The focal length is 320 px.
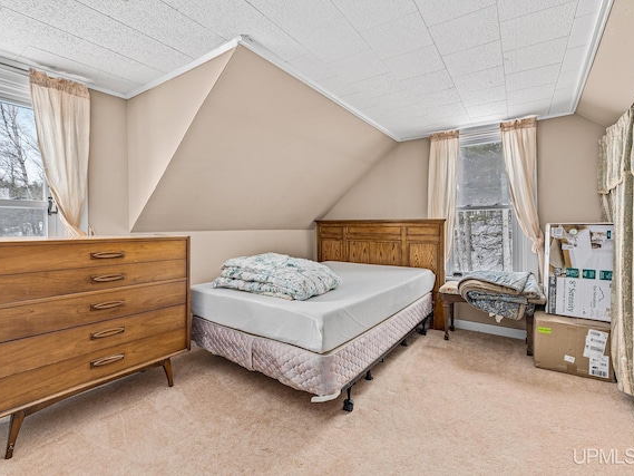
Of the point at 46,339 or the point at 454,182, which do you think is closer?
the point at 46,339

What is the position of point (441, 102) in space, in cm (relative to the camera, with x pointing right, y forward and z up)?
(116, 295, 126)

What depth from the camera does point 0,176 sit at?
2.40 meters

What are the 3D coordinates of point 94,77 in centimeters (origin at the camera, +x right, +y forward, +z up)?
(-171, 253, 123)

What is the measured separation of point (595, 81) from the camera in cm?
232

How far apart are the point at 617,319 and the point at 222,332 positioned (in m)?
2.82

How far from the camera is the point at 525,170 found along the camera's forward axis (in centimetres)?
332

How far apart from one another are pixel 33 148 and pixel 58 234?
0.67 meters

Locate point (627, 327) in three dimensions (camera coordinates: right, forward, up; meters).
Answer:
(2.04, 2.04, -0.58)

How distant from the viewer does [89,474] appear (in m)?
1.55

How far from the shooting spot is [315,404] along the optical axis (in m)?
2.12

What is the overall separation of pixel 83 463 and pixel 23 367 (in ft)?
1.87

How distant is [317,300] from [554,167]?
2.91m

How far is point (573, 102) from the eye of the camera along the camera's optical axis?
9.41 feet

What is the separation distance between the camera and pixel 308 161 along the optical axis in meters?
3.51

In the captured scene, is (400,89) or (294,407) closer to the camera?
(294,407)

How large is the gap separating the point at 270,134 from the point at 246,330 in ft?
5.58

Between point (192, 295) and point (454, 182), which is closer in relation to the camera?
point (192, 295)

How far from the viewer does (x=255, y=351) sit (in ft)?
7.20

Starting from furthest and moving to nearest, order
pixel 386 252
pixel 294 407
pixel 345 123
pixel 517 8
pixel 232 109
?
pixel 386 252
pixel 345 123
pixel 232 109
pixel 294 407
pixel 517 8

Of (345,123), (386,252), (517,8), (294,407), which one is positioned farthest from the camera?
(386,252)

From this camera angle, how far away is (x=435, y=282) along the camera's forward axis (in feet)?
12.0

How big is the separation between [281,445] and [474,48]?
105 inches
